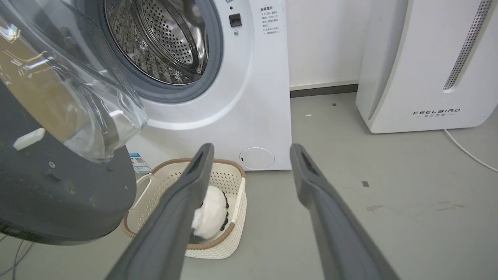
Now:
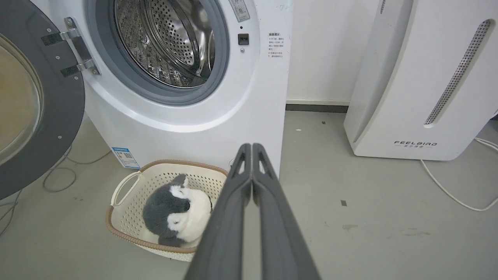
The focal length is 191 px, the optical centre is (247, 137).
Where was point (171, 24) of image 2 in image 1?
[165, 25]
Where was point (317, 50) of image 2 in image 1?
[317, 29]
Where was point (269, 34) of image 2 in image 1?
[261, 9]
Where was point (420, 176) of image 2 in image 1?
[446, 146]
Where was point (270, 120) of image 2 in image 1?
[275, 104]
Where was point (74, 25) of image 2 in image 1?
[69, 34]
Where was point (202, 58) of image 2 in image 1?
[201, 56]
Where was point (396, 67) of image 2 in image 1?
[404, 30]
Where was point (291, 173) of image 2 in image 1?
hidden
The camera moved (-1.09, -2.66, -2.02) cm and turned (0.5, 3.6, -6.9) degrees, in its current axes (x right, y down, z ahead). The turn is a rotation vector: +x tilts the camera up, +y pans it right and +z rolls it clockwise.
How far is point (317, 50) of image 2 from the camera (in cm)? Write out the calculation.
Same point in image 1: (317, 29)
Lens distortion: small
With the camera's turn undone = (317, 29) rotated by (-0.5, -3.6, 6.9) degrees = (315, 42)
Disparity in y = 42 − 50 = -8 px, too small to triangulate
Depth by eye ≈ 82.8 cm
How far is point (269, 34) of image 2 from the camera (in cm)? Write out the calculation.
Same point in image 1: (261, 9)
Lens distortion: small
With the camera's turn undone = (261, 9) rotated by (-0.5, -3.6, 6.9) degrees = (264, 14)
Disparity in y = 14 − 34 = -20 px
Pixels from centre = 14 − 137 = -123 px
Depth = (focal length × move down − pixels from centre × move ahead) / disparity = (191 × (-2.66) − (-123) × (-2.02)) / (-20) = (-508.06 − 248.46) / (-20) = -756.52 / (-20) = 37.8 cm
